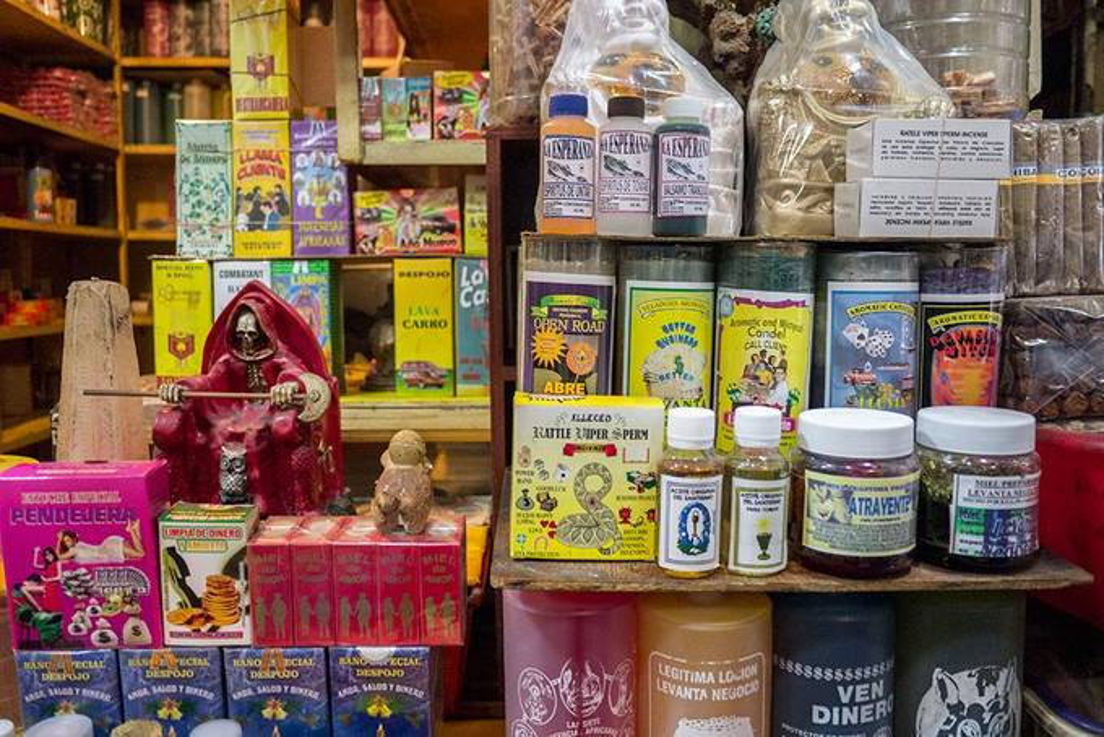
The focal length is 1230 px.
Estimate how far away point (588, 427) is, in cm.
73.1
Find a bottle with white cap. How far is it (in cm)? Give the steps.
Position in the image: (690, 495)
Edge pixels: (689, 577), (690, 408)
Size in the image = √((690 − 689)² + (577 − 408)²) = 169 px
True size ≈ 9.7 cm
Distance from the camera = focal length × true size ÷ size in the image = 1230 × 9.7 ÷ 169 = 70.6 cm
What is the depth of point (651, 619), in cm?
74.4
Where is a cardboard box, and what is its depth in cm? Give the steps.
Position in the image: (918, 208)
Edge pixels: (835, 210), (999, 208)
Size in the image = √((999 − 835)² + (210 − 208)²) = 164 px
True size ≈ 10.1 cm
Distance from the camera = focal length × true size ÷ size in the image = 1230 × 10.1 ÷ 164 = 75.8 cm
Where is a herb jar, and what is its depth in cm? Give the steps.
Position in the image: (978, 487)
Edge pixels: (970, 408), (986, 570)
Size in the image = √((986 − 970)² + (570 − 408)²) = 163 px
True size ≈ 9.4 cm
Distance from the camera = focal length × true size ÷ size in the image = 1230 × 9.4 ÷ 163 = 70.9 cm
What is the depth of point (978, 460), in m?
0.704
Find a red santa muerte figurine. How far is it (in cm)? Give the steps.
Position in the image: (255, 429)
Edge pixels: (249, 502), (263, 286)
Size in the image = √((263 − 249)² + (502 − 286)²) = 216 px
True size ≈ 15.6 cm
Distance from the camera = focal length × true size ÷ size in the image = 1230 × 15.6 ÷ 216 = 88.8 cm
